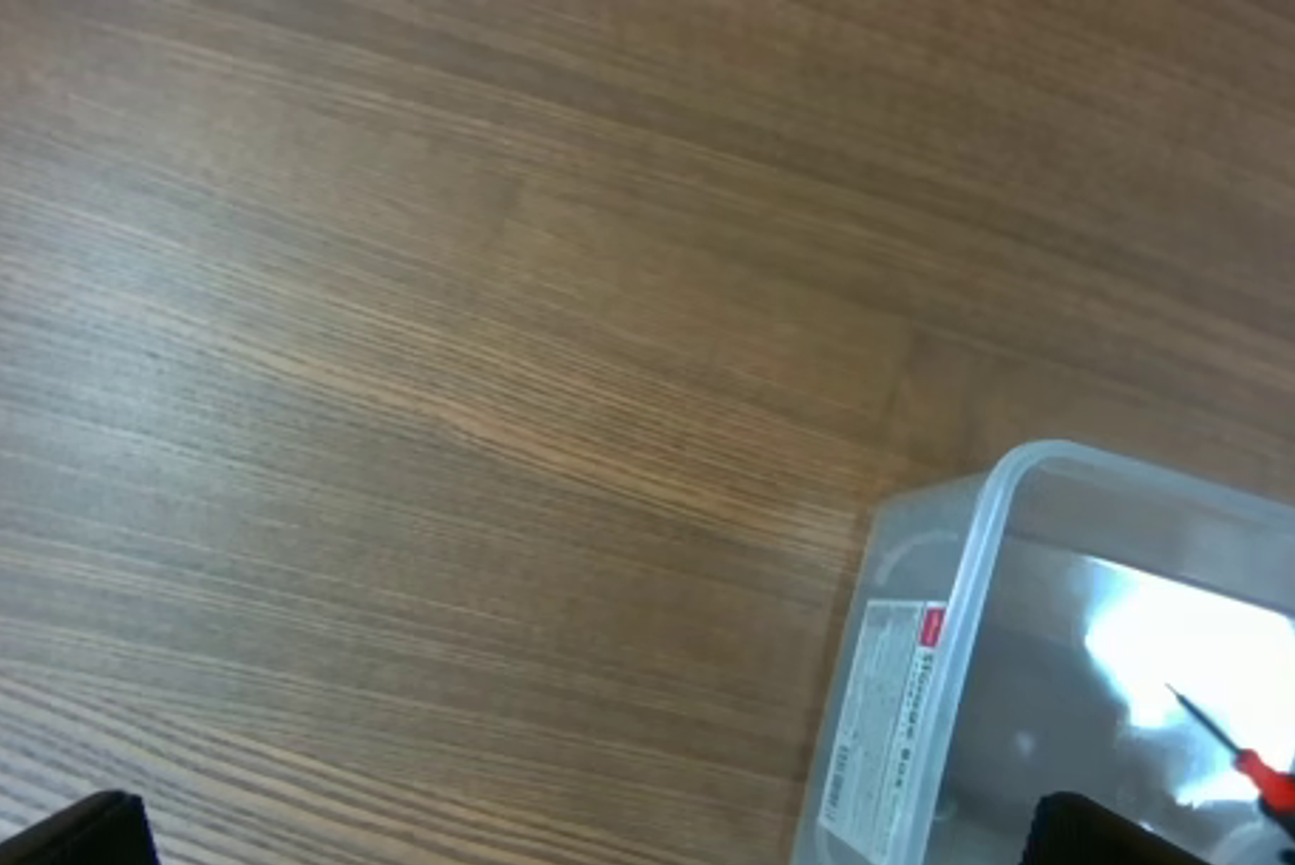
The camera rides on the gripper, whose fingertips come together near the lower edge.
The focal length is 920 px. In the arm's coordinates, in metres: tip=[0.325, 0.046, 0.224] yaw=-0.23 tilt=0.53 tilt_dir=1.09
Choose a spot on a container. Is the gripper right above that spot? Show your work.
Container: pixel (1083, 579)
Going straight down, the gripper lands at: (496, 643)
Offset right in the image ~ 0.232 m
Offset up in the image ~ 0.026 m
Image right, in the arm's axes = (cos(yaw), sin(yaw)) = (cos(-0.23), sin(-0.23)) = (0.974, -0.228)
Image up, in the arm's axes = (-sin(yaw), cos(yaw)) = (0.228, 0.974)
Move = offset right * image right + offset up * image up = 0.232 * (0.974, -0.228) + 0.026 * (0.228, 0.974) = (0.232, -0.028) m
Target = tip + move = (0.325, 0.046) + (0.232, -0.028) = (0.557, 0.018) m
Length of the move = sqrt(0.232**2 + (-0.028)**2) = 0.234 m
Lined up (within 0.02 m)? 0.234 >= 0.02, so no
